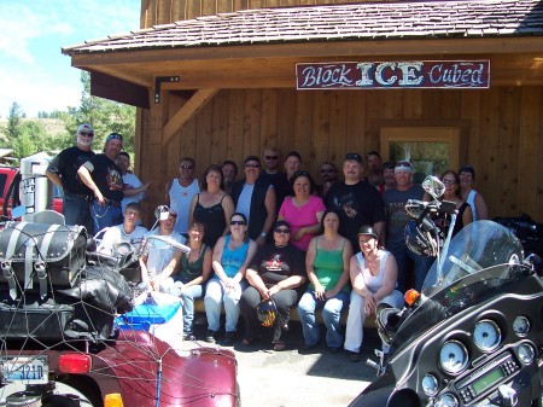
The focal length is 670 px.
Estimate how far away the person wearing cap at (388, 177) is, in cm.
732.8
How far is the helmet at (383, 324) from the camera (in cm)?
350.9
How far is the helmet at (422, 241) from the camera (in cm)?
366.8
